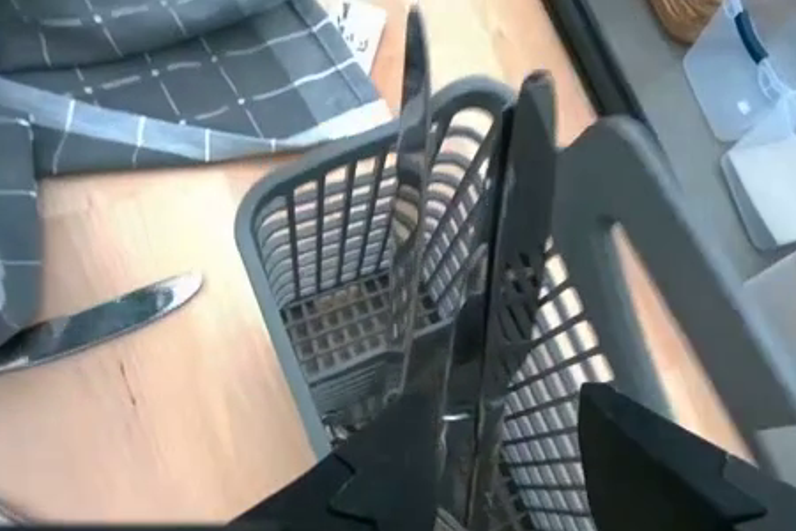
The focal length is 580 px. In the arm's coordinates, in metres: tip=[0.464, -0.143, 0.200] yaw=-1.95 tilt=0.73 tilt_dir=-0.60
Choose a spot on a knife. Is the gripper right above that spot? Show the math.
Knife: pixel (64, 335)
Going straight down, the gripper lands at: (403, 481)
Offset right in the image ≈ -0.166 m
Offset up in the image ≈ 0.064 m
Image right, in the arm's axes = (cos(yaw), sin(yaw)) = (cos(-1.95), sin(-1.95)) = (-0.370, -0.929)
Image up, in the arm's axes = (-sin(yaw), cos(yaw)) = (0.929, -0.370)
Move = offset right * image right + offset up * image up = -0.166 * (-0.370, -0.929) + 0.064 * (0.929, -0.370) = (0.121, 0.131) m
New position = tip + move = (0.464, -0.143) + (0.121, 0.131) = (0.585, -0.012) m
Distance to move = sqrt(0.121^2 + 0.131^2) = 0.178 m
Lined up (within 0.02 m)? 0.178 >= 0.02, so no
